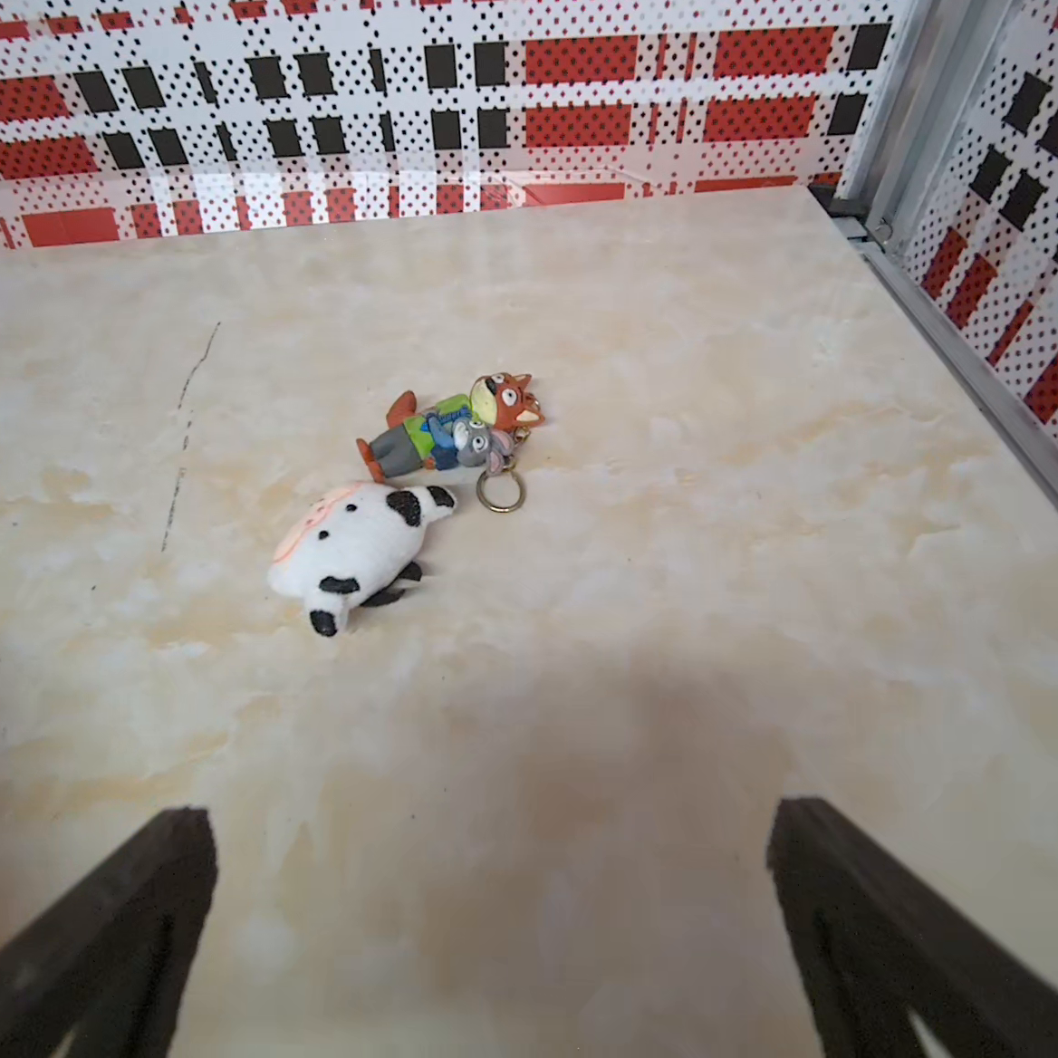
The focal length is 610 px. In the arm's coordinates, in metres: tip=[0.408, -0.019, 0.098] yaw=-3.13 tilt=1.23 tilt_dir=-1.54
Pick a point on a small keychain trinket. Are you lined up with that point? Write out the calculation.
Small keychain trinket: at (476, 426)
Where the gripper would land if lowered vertically: (501, 966)
Offset right in the image ≈ -0.007 m
Offset up in the image ≈ 0.170 m
Image right, in the arm's axes = (cos(yaw), sin(yaw)) = (cos(-3.13), sin(-3.13)) = (-1.000, -0.012)
Image up, in the arm's axes = (-sin(yaw), cos(yaw)) = (0.012, -1.000)
Move = offset right × image right + offset up × image up = -0.007 × (-1.000, -0.012) + 0.170 × (0.012, -1.000) = (0.009, -0.170) m
New position = tip + move = (0.408, -0.019) + (0.009, -0.170) = (0.417, -0.189) m
Distance to move = √(0.009² + (-0.170)²) = 0.170 m
Lined up (within 0.02 m)? 0.170 ≥ 0.02, so no
